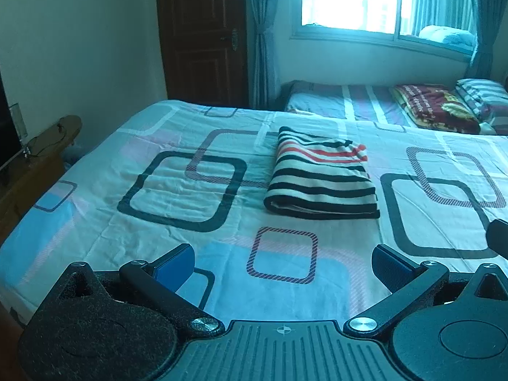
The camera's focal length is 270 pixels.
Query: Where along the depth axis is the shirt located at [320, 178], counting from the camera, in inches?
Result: 21.4 in or so.
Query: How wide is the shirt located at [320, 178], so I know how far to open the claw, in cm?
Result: I'd put it at 21.3 cm.
